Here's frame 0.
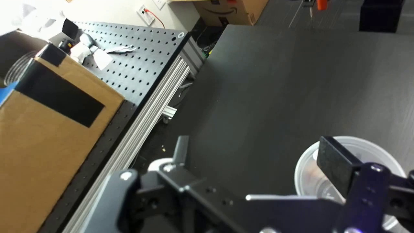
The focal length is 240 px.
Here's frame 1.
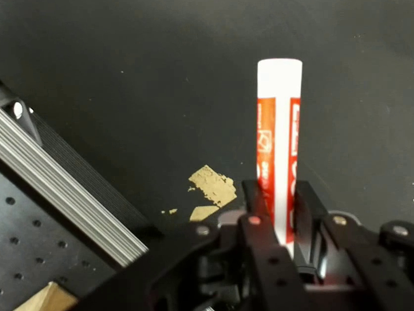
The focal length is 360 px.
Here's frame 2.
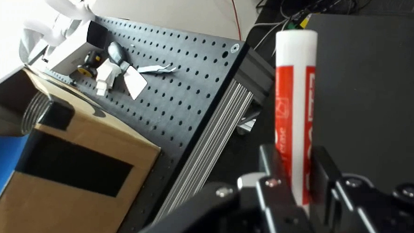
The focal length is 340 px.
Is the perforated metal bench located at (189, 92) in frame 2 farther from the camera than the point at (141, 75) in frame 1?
Yes
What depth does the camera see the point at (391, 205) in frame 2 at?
About 4.1in
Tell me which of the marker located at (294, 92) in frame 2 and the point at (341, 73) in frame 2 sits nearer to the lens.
The marker located at (294, 92) in frame 2
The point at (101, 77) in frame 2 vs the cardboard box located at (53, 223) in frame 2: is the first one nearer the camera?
No
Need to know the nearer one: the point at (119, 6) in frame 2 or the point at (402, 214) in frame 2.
The point at (402, 214) in frame 2
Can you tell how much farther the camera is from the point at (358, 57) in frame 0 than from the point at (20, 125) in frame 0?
About 2.3in
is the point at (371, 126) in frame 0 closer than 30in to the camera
Yes
